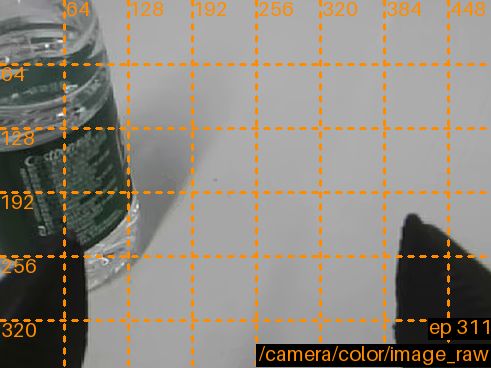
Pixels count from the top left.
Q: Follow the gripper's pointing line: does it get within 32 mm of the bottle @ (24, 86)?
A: no
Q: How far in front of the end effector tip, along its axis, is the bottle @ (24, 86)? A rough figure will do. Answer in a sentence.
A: The forward offset of the bottle @ (24, 86) from the gripper's fingertips along the gripper's pointing direction is 89 mm.
